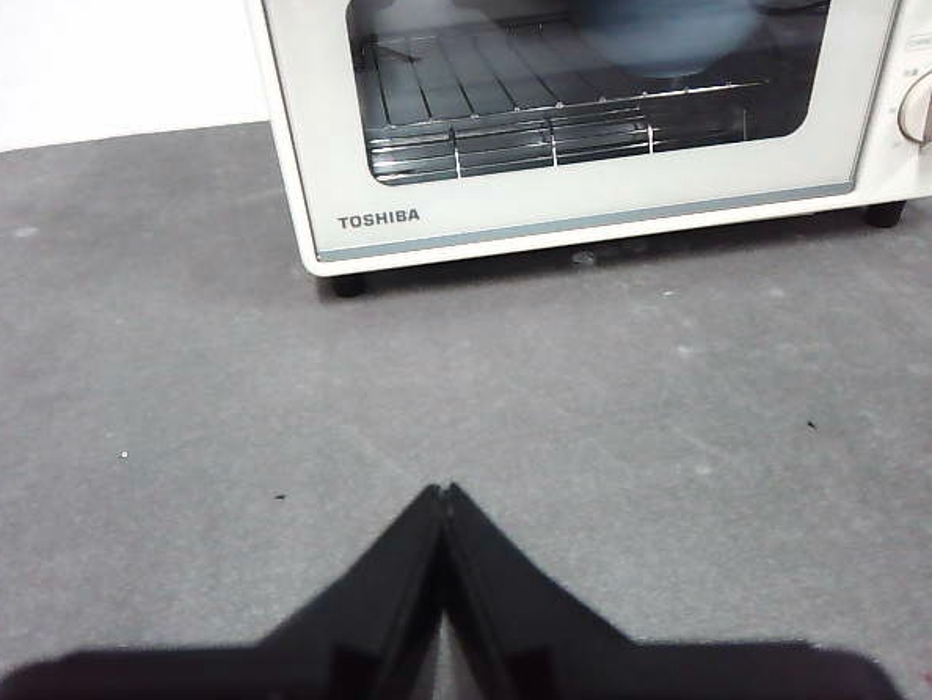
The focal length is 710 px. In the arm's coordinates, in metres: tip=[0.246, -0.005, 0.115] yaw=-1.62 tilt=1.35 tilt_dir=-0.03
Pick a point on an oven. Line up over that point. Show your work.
Oven: pixel (455, 123)
Going straight down, the gripper lands: below the image
Error right in the image ≈ 0.006 m
Error up in the image ≈ 0.263 m
Image right, in the arm's axes = (cos(yaw), sin(yaw)) = (cos(-1.62), sin(-1.62)) = (-0.049, -0.999)
Image up, in the arm's axes = (-sin(yaw), cos(yaw)) = (0.999, -0.049)
Move = error right × image right + error up × image up = 0.006 × (-0.049, -0.999) + 0.263 × (0.999, -0.049) = (0.262, -0.019) m
Goal = tip + move = (0.246, -0.005) + (0.262, -0.019) = (0.508, -0.024) m
Distance to move = √(0.262² + (-0.019)²) = 0.263 m
Already lined up (within 0.02 m)? 0.263 ≥ 0.02, so no
